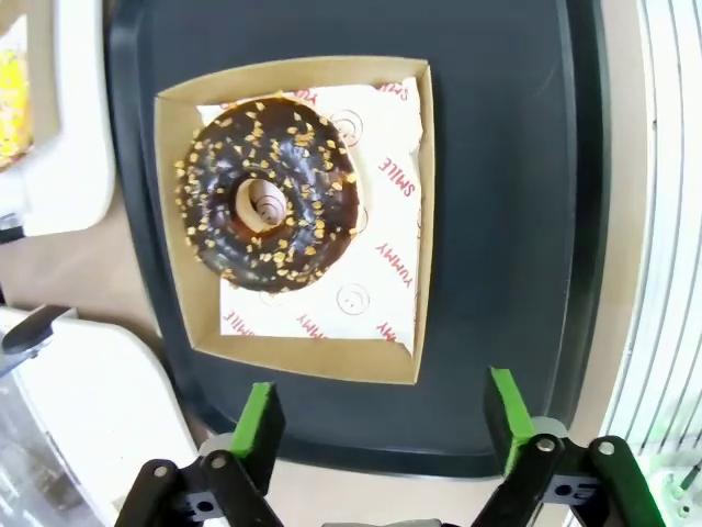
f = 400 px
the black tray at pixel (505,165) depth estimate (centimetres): 18
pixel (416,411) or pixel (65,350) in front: pixel (416,411)
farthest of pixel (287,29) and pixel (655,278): pixel (655,278)
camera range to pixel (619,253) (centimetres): 17
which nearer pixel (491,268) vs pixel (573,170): pixel (573,170)
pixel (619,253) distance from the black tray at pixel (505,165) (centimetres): 8
